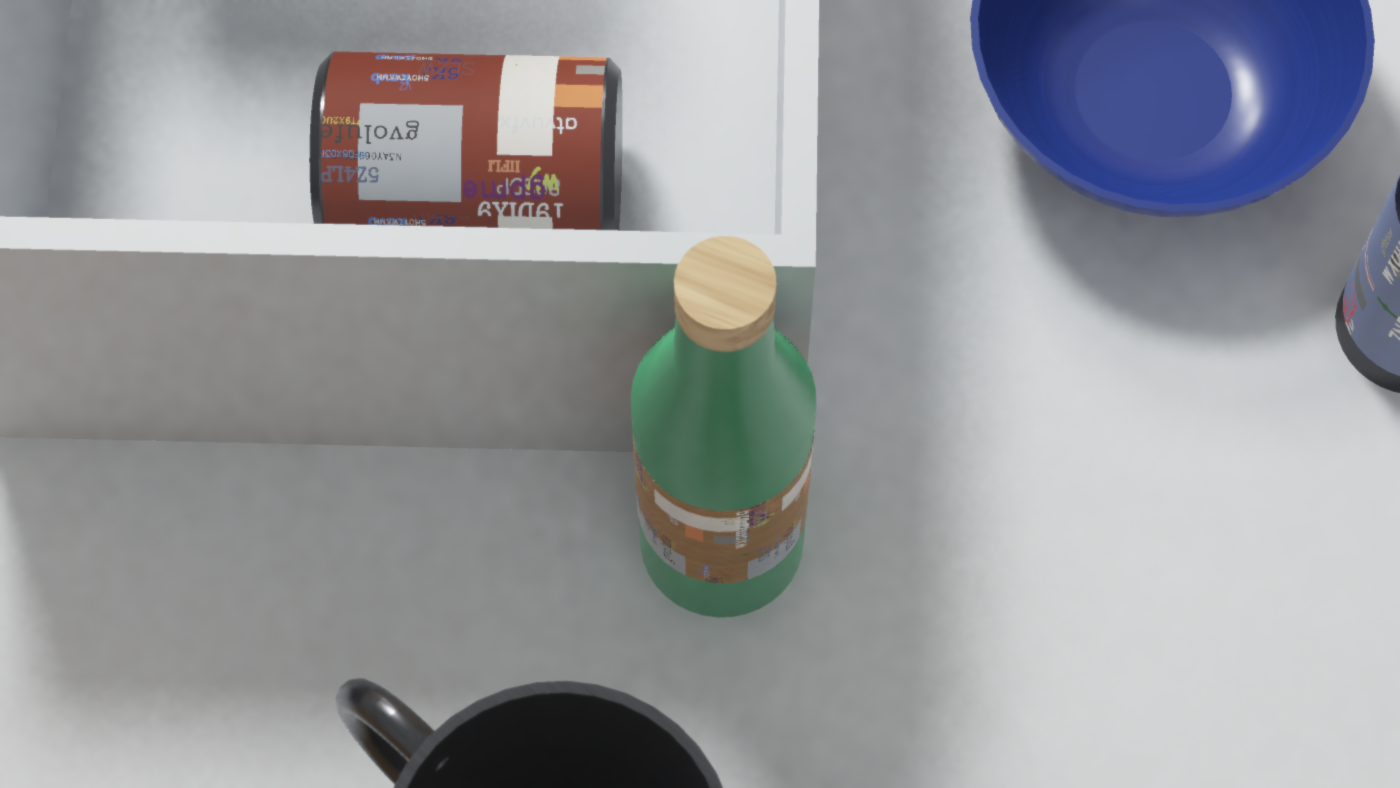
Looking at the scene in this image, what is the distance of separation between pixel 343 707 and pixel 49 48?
0.453 meters

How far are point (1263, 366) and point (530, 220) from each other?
28.0 cm

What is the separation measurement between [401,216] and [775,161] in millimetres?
154

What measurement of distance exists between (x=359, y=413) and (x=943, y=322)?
0.730 feet

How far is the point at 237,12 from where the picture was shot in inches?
45.62

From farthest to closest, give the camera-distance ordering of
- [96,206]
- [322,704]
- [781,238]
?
1. [96,206]
2. [322,704]
3. [781,238]

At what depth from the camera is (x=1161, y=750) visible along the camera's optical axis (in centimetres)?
105.0

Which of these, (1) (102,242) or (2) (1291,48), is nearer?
(1) (102,242)

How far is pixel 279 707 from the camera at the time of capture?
1057mm

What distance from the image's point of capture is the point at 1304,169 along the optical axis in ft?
3.532

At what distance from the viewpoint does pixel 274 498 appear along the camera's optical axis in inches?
42.77

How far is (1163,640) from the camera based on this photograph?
41.94 inches

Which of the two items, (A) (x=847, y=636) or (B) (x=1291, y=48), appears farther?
(B) (x=1291, y=48)

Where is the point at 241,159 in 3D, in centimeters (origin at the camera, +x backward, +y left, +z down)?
(-113.5, 17.6, -9.0)

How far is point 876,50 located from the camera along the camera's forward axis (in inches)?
45.48

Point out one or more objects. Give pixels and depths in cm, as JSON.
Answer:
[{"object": "bottle", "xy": [723, 438], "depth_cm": 92.3}, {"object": "can", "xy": [466, 141], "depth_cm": 105.7}]

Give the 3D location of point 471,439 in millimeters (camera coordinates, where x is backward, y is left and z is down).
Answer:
(-1085, 84, 17)

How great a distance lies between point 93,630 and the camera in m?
1.068
